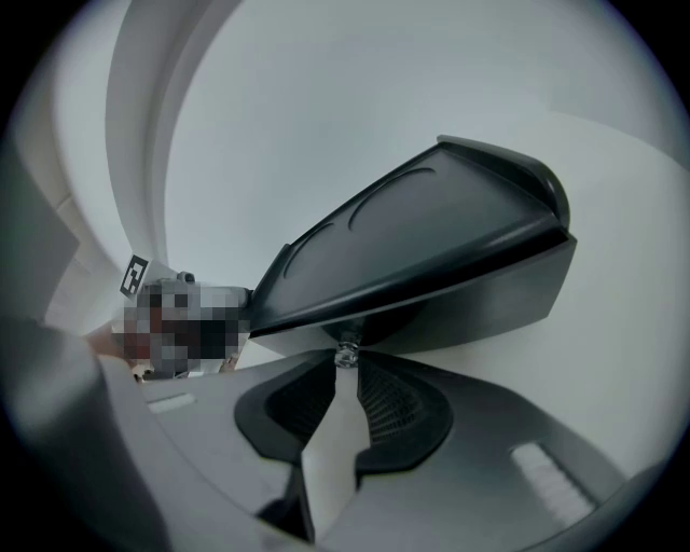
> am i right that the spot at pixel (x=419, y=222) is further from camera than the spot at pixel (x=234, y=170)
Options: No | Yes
No
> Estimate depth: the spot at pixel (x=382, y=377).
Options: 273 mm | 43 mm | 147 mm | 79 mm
79 mm
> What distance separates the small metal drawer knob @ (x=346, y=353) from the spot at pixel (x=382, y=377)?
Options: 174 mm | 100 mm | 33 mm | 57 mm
33 mm
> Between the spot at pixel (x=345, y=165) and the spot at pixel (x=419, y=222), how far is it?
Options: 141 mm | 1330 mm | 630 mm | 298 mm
298 mm
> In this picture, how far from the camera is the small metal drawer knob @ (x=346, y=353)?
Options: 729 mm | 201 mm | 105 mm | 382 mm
105 mm
